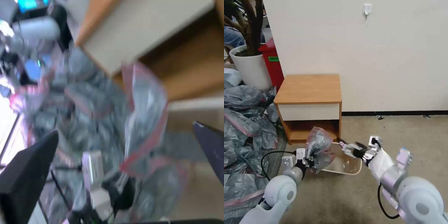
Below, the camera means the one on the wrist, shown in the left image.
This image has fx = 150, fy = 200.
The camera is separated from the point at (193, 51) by 60cm.
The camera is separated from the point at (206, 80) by 53cm.
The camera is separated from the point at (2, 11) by 134cm.
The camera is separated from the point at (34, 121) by 99cm.
